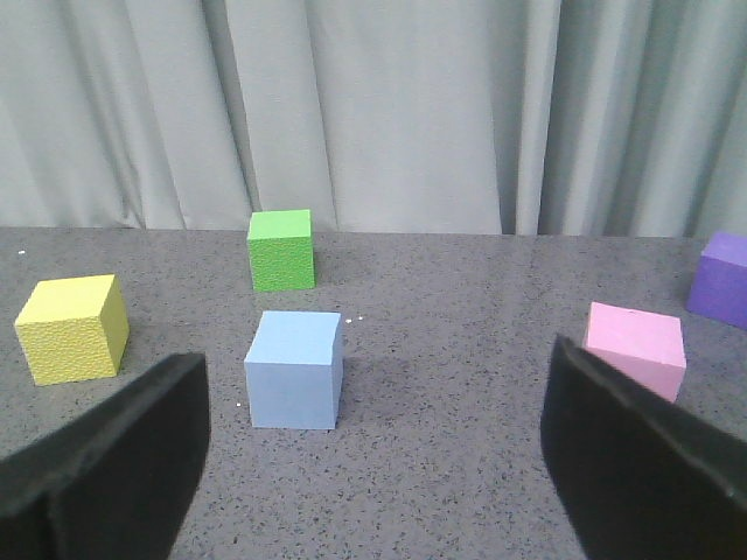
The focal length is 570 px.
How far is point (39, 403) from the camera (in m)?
0.440
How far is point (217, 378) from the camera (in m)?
0.463
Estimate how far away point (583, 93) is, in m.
0.629
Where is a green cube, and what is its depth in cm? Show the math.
Position in the image: (278, 239)
Edge pixels: (278, 211), (283, 289)
Apparent size = sqrt((283 - 278)^2 + (289 - 211)^2) = 78 px
Actual size ≈ 8.1 cm
Distance = focal length * actual size / apparent size = 570 * 8.1 / 78 = 59.2 cm
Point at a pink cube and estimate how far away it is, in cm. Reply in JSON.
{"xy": [636, 341], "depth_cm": 40.2}
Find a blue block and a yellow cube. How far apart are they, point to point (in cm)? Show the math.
Blue block: at (294, 358), depth ≈ 38.6 cm
Yellow cube: at (71, 323), depth ≈ 43.5 cm
Difference across the image ≈ 17.5 cm
Depth difference = 43.5 - 38.6 = 4.9 cm
Straight-line distance = sqrt(difference across the image^2 + depth difference^2) = sqrt(17.5^2 + 4.9^2) = 18.2 cm
